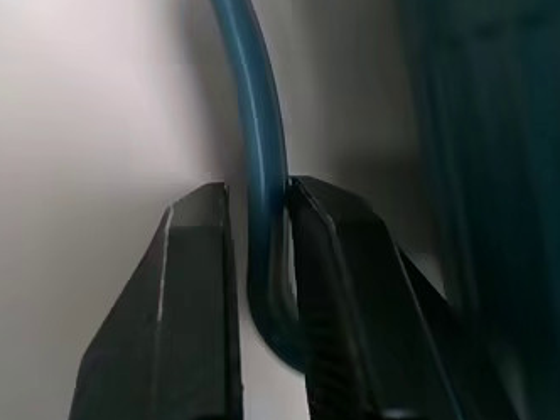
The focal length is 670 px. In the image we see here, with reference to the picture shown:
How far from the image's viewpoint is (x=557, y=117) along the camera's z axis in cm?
6.6

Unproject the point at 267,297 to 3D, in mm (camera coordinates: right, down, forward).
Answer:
(-2, 12, 94)

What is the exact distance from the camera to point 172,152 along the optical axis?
113 mm

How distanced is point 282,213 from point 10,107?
0.052 metres

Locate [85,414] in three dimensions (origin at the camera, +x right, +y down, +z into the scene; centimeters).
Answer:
(-1.8, 1.8, 6.0)

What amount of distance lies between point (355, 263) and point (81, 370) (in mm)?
29

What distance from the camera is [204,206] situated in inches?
3.20

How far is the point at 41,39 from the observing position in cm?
11.0

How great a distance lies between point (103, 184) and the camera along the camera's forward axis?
11.2 centimetres

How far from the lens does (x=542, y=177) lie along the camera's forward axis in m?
0.068

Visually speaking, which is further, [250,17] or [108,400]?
[250,17]

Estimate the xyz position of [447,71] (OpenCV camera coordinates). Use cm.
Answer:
(1.9, -1.6, 7.8)

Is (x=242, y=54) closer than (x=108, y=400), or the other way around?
(x=108, y=400)

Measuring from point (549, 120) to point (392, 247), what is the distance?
0.021 metres

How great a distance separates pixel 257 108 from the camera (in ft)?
0.301

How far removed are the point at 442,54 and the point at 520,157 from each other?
1.6 centimetres

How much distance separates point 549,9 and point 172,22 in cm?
6.7

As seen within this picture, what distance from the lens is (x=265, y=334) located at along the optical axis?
0.096m

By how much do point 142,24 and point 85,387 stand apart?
7.0 centimetres

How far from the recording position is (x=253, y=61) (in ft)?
0.301

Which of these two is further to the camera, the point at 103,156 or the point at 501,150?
the point at 103,156
